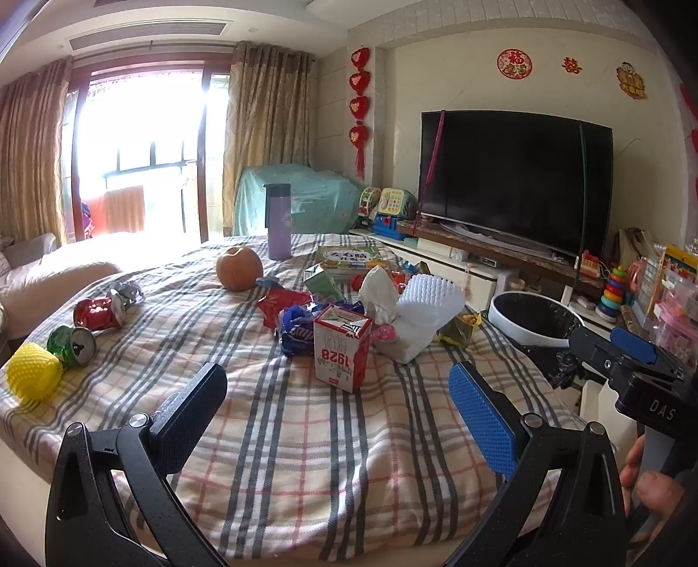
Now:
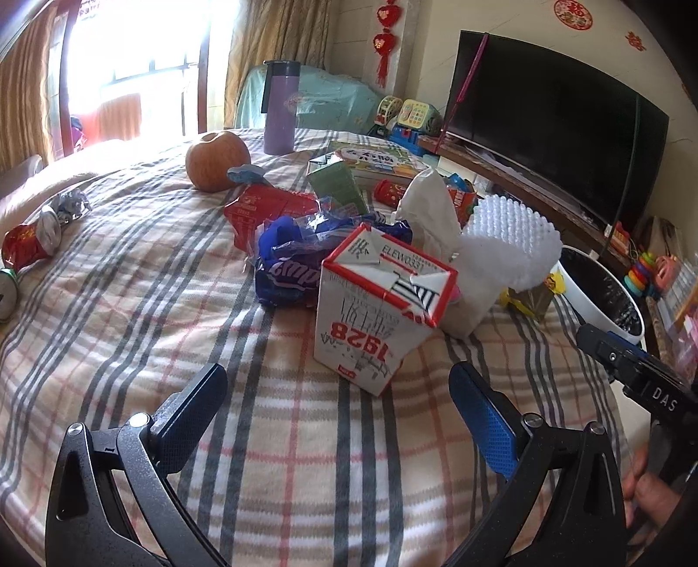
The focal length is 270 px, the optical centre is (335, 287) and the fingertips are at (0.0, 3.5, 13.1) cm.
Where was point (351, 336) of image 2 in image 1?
[331, 356]
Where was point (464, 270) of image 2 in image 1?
[401, 323]
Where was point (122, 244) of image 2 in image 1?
[184, 323]
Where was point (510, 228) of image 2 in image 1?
[425, 294]
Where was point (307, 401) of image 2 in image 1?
[313, 397]
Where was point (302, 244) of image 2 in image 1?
[305, 318]
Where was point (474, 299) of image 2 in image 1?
[407, 339]
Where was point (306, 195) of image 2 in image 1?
[304, 292]
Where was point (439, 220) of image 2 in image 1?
[384, 297]
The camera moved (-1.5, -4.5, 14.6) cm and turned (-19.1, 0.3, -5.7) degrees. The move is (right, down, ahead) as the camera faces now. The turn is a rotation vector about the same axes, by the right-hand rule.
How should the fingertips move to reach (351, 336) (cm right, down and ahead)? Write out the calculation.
In image 1: (331, 356)
Lens distortion: small
With the camera's turn undone = (331, 356) rotated by (19.1, -0.3, 5.7) degrees = (327, 264)
Shift in y = 264 - 336 = -72 px
Pixels from centre = 264 - 287 = -23 px
Depth = (focal length * move down - pixels from centre * move ahead) / shift = (270 * (-4.5) - (-23) * 14.6) / (-72) = (-1215 - (-335.8)) / (-72) = -879.2 / (-72) = 12.2 cm
Right of the camera = (x - centre x) * depth / focal length = (351 - 335) * 12.2 / 270 = 0.7 cm
Down from the camera = (y - centre y) * depth / focal length = (336 - 287) * 12.2 / 270 = 2.2 cm
Offset = (right, down, depth) - fingertips = (0.7, 2.2, 12.2) - (0.0, 3.5, 13.1) = (0.7, -1.3, -0.9) cm
Is that point where the fingertips would close? maybe
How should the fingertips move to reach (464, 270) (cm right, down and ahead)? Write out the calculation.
In image 1: (401, 323)
Lens distortion: too large to triangulate
Depth: about 19.5 cm
Right of the camera: about 10.1 cm
Down from the camera: about -1.4 cm
Offset = (right, down, depth) - fingertips = (10.1, -1.4, 19.5) - (0.0, 3.5, 13.1) = (10.1, -4.9, 6.4) cm
Is that point where the fingertips would close? no
